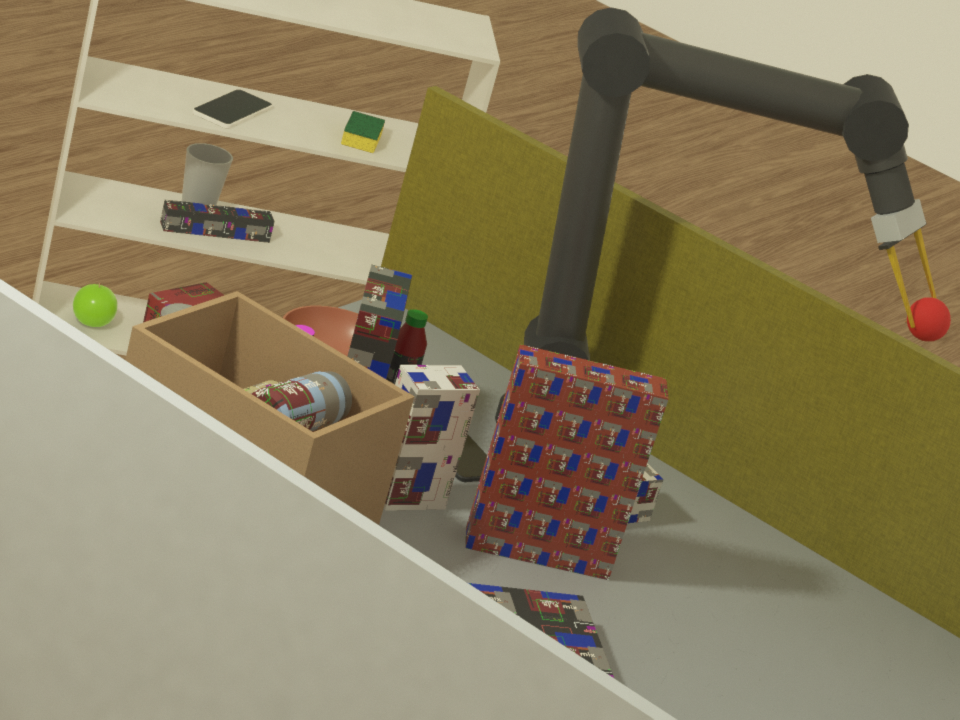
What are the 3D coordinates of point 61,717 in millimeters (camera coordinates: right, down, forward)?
(-476, 407, 2905)

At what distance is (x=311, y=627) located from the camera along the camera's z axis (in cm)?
263.3

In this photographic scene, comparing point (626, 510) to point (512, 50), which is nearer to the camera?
point (626, 510)

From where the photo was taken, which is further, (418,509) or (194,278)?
(194,278)

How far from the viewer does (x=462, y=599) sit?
2500 millimetres

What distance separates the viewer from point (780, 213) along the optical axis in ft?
23.227

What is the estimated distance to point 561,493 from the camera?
329.1 cm

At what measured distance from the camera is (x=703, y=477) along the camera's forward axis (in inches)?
143.44

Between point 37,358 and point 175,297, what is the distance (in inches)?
69.29

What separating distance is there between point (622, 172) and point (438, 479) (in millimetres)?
3767

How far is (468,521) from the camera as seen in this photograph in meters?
3.364

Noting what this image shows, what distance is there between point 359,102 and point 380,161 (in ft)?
8.798

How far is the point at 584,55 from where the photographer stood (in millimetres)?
3352

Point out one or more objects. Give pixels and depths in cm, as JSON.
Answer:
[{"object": "jar", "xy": [310, 399], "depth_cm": 314.1}]

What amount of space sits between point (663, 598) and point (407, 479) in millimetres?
370

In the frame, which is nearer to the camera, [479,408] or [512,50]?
[479,408]

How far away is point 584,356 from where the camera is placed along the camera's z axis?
3560 mm

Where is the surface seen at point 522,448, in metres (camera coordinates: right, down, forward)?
(0.054, 0.113, 3.261)
